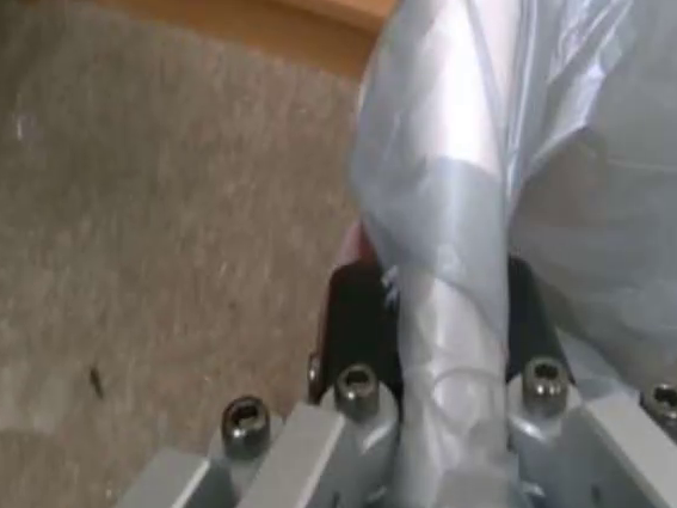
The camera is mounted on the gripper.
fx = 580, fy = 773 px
Can you tell how far the point at (633, 456) is from the camera? Reply in plain English.
Somewhere near 78 millimeters.
Camera-to-point at (168, 183) range? Reply in plain English.
Roughly 432 millimeters from the viewpoint.
Compare the depth of the point at (7, 420) and the point at (219, 263). Which is farther? Reply in plain English.
The point at (219, 263) is more distant.
the depth at the point at (7, 173)? Reply in plain English.
409 millimeters.
Distance between the point at (7, 420) and the point at (7, 173) please
Reply in plain English.
My estimate is 130 millimeters.
How far do you reckon the point at (50, 37) is from the point at (219, 263)? Reply in plain English.
It's about 195 millimeters.
For this image, determine the depth of the point at (185, 147). Reply in plain English.
Roughly 446 millimeters from the viewpoint.
